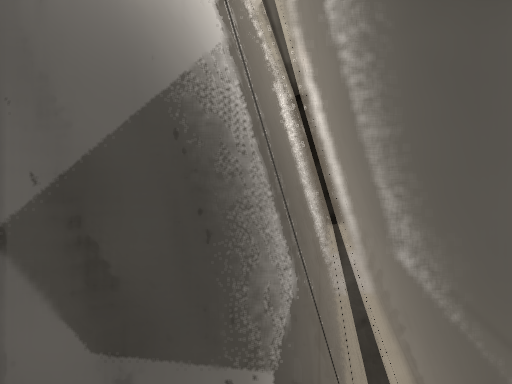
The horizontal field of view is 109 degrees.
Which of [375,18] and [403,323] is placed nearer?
[375,18]

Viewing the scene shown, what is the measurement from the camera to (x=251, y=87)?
12.07 inches

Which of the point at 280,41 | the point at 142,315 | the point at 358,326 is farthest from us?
the point at 280,41

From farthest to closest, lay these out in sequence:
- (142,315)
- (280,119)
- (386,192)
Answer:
(280,119)
(386,192)
(142,315)

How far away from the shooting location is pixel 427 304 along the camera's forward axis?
99 millimetres

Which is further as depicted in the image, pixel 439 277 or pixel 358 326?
pixel 358 326

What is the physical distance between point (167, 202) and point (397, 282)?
7.27 inches

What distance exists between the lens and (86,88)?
65 millimetres

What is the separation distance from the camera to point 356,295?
61.69 inches

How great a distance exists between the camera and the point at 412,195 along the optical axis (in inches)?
3.13

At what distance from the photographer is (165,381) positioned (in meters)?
0.063

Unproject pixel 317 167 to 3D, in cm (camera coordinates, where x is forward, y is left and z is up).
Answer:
(363.7, -121.7, 48.5)

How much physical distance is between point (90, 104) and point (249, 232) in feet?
0.400

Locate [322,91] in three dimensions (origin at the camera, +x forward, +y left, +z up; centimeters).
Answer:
(26.7, -9.7, 14.6)

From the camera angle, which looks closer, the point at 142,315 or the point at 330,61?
the point at 142,315

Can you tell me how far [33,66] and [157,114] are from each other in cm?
4.3

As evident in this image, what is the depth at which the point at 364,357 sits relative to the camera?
1063mm

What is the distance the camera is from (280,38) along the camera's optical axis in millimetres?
2062

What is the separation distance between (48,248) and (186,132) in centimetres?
8.3

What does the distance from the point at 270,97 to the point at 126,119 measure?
467 mm

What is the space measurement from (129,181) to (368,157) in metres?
0.142

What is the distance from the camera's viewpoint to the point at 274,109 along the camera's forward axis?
0.489 metres

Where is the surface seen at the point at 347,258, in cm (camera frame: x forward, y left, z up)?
(221.2, -110.1, -80.0)
